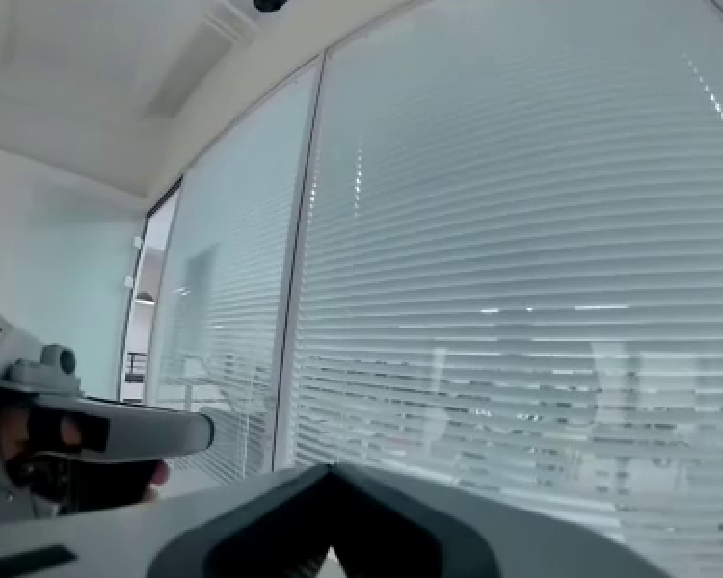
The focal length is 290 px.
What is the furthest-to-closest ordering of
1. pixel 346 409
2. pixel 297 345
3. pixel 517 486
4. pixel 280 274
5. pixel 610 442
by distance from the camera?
pixel 280 274, pixel 297 345, pixel 346 409, pixel 517 486, pixel 610 442

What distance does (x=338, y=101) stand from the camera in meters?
0.851

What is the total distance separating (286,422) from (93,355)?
2235 mm

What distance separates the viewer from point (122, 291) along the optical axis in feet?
6.540

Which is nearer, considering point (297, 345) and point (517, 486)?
point (517, 486)

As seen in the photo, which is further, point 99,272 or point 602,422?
point 99,272

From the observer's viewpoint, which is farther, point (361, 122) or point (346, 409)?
point (361, 122)

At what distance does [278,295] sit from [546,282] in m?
0.633

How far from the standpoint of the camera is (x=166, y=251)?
4.935 feet

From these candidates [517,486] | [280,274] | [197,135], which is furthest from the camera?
[197,135]

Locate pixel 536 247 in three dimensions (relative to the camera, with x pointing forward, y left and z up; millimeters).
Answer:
(435, -282, 71)

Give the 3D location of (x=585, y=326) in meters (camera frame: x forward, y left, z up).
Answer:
(0.365, -0.326, -0.047)

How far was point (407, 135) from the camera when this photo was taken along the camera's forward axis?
65.2cm

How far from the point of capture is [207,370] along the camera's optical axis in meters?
0.946

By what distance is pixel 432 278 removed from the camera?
0.532 meters

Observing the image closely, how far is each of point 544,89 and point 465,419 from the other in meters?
0.642

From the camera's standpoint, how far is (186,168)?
5.432 ft

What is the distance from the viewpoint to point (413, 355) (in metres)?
0.515

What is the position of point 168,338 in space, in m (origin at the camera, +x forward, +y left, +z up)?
(1.232, 0.930, -0.221)

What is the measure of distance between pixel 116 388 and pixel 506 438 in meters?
2.725

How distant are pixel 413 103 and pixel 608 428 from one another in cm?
77.0

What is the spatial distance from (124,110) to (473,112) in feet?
10.486

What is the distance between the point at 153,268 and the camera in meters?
2.180
